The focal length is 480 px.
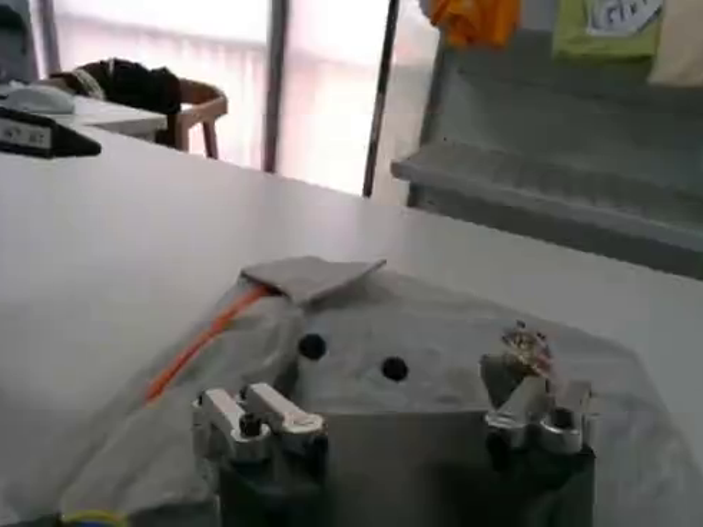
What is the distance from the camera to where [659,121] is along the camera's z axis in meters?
1.212

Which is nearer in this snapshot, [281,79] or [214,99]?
[214,99]

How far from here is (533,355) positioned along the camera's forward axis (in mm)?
269

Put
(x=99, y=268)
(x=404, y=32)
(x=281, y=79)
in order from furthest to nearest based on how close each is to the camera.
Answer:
(x=281, y=79) > (x=404, y=32) > (x=99, y=268)

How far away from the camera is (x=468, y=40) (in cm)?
99.9

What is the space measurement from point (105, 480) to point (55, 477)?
0.026 m

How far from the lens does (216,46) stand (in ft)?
6.517

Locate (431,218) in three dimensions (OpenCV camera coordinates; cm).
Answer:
(10.0, -5.5, 58.2)

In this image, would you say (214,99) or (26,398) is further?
(214,99)

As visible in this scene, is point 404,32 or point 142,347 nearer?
point 142,347

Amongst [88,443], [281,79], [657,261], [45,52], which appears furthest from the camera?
[45,52]

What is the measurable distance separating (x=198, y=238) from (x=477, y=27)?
0.810 metres

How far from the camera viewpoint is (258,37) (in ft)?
6.202

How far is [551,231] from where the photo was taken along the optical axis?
1379mm

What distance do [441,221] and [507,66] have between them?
3.146 feet

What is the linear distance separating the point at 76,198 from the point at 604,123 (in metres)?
1.285

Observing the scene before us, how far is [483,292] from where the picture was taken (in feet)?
1.329

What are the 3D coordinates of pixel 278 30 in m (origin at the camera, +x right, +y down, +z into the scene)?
(-0.271, -0.874, 1.813)

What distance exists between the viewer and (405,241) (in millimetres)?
497

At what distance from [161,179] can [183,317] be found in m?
0.317

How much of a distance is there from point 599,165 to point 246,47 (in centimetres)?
140.5

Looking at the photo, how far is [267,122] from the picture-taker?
1.942 metres

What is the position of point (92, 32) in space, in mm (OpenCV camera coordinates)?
(-1176, -1051, 2233)
